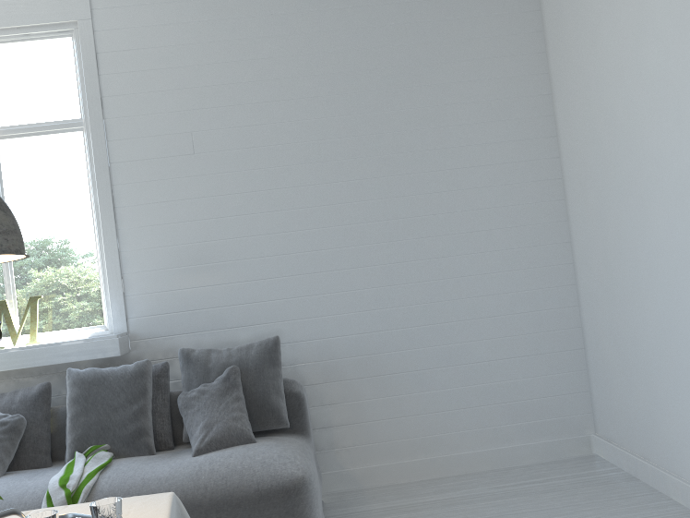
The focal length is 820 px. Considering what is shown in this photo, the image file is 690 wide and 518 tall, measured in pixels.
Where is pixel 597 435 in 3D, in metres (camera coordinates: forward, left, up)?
(5.53, -1.72, -1.20)

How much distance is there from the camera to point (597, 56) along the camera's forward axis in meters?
4.75

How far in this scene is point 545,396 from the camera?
5584 millimetres

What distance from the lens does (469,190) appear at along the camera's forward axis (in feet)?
18.4

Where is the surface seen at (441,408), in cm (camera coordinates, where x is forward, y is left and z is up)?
(555, -66, -101)

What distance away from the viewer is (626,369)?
489 cm

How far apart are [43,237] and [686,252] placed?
399 centimetres

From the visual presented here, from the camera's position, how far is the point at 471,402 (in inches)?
219

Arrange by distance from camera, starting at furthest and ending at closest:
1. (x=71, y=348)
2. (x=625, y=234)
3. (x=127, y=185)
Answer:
(x=127, y=185) → (x=71, y=348) → (x=625, y=234)

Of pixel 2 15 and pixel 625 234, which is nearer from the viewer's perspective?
pixel 625 234

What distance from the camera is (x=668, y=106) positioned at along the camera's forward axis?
395cm

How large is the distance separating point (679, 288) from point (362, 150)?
2332 mm

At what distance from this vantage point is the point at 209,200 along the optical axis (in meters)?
5.50

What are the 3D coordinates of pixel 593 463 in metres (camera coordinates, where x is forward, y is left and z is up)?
(5.31, -1.62, -1.34)

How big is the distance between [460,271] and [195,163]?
193 cm

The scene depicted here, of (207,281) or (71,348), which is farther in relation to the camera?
(207,281)

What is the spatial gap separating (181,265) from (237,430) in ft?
4.41

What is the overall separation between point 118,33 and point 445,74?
2.22 meters

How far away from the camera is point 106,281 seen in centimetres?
547

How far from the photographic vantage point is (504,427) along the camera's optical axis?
18.3ft

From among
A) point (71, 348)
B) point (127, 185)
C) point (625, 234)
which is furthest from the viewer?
point (127, 185)

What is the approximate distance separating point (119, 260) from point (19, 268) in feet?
2.20
